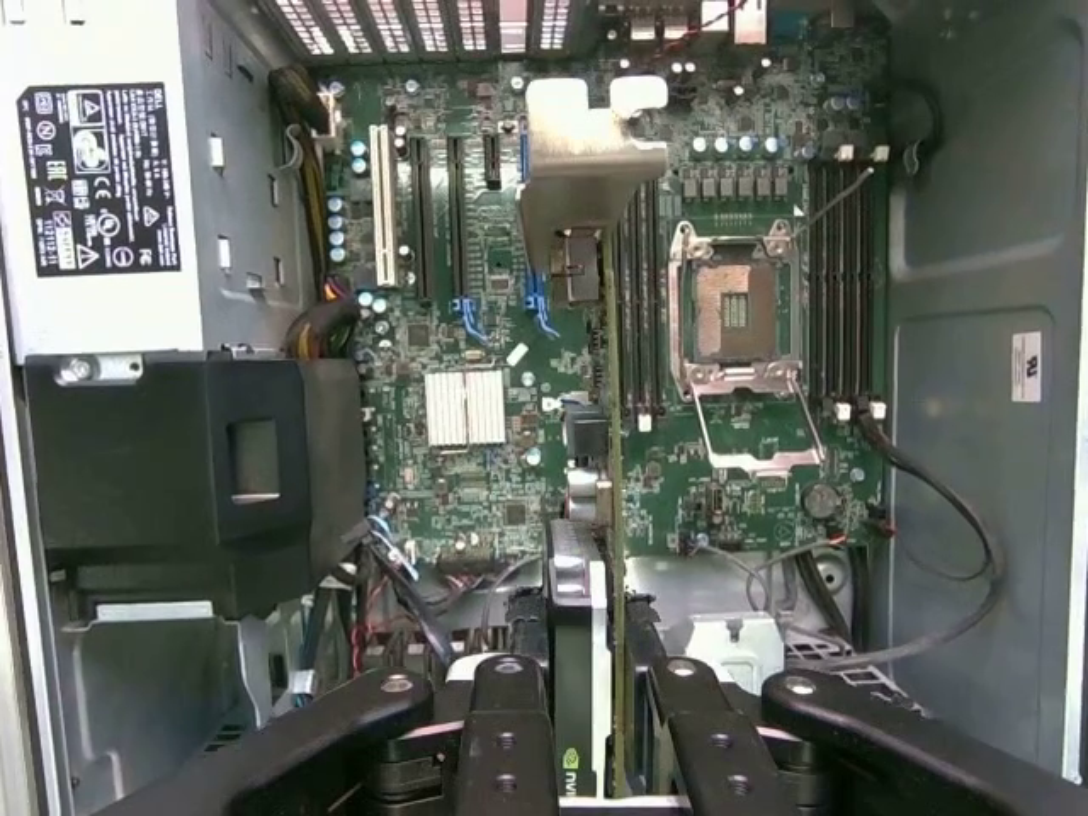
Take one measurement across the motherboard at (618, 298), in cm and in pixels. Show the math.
True size ≈ 29.0 cm
Edge pixels: (600, 51), (638, 555)
Size in pixels = √((638 - 600)² + (555 - 51)²) = 505 px
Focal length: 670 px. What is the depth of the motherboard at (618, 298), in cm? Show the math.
Depth = focal length × true size / size in pixels = 670 × 29.0 / 505 = 38.5 cm
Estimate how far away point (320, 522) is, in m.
0.287
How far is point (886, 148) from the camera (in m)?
0.364
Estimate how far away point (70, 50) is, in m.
0.227
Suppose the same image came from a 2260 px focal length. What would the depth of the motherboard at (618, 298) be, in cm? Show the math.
Depth = focal length × true size / size in pixels = 2260 × 29.0 / 505 = 129.8 cm
